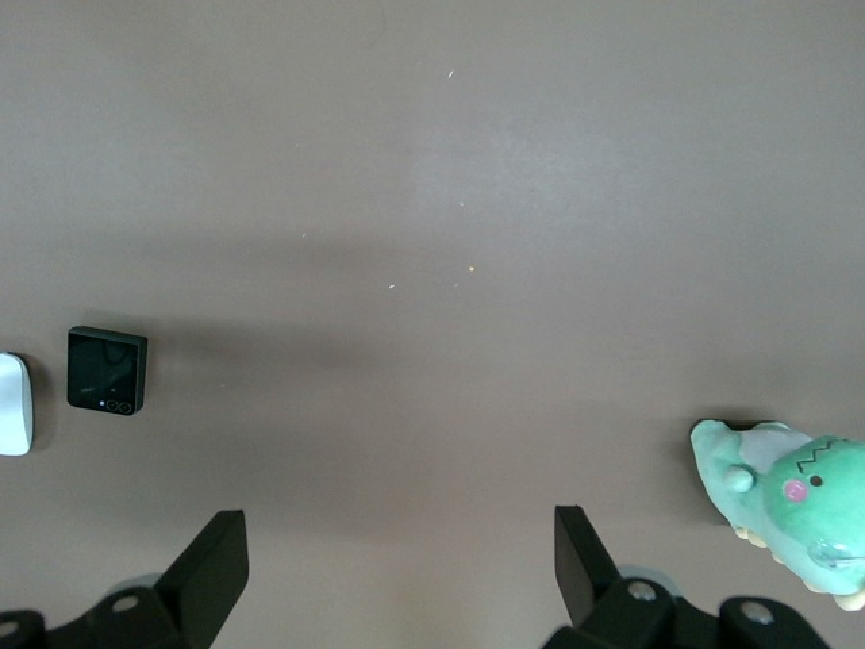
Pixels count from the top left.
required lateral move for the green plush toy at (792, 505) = Right.
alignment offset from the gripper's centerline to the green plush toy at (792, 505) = Right by 30 centimetres, down by 11 centimetres.
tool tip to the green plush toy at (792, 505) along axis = 23 centimetres.
